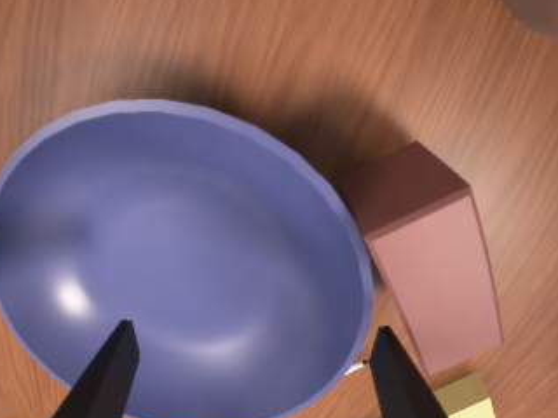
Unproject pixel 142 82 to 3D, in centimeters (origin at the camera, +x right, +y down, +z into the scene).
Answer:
(-4.3, -4.2, 11.3)

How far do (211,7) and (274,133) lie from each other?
1.76 inches

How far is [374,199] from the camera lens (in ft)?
0.33

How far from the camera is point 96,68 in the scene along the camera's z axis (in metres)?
0.11

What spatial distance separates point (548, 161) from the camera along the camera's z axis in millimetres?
121

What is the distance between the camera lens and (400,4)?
0.10 meters

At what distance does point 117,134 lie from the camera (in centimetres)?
10.1

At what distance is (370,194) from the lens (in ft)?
0.34

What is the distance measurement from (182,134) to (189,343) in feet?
0.31

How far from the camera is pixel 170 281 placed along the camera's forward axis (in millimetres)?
140

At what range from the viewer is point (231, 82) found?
0.373 feet

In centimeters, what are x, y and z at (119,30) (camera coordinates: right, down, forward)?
(-4.9, -5.9, 10.5)

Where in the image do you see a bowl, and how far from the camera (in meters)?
(180, 262), 0.136 meters

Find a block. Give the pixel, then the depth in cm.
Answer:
(428, 253), 8.9 cm
